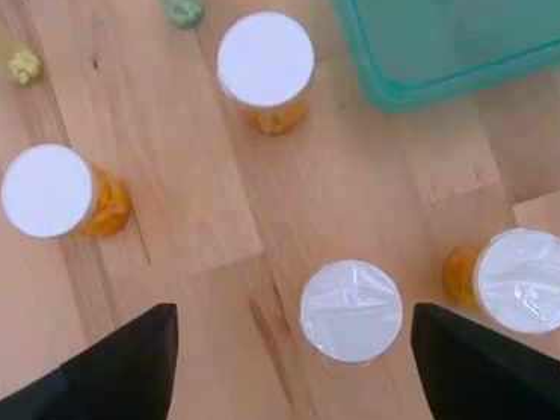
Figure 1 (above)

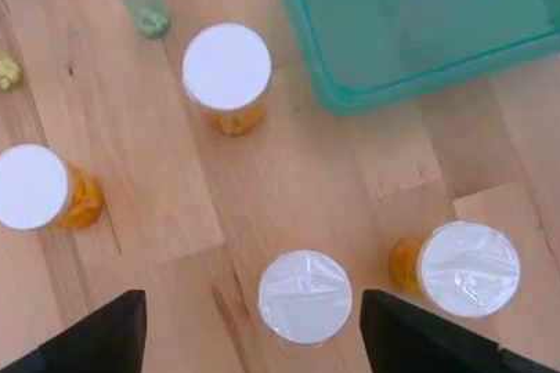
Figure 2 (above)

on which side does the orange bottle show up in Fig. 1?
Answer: right
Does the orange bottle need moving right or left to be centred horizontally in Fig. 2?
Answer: left
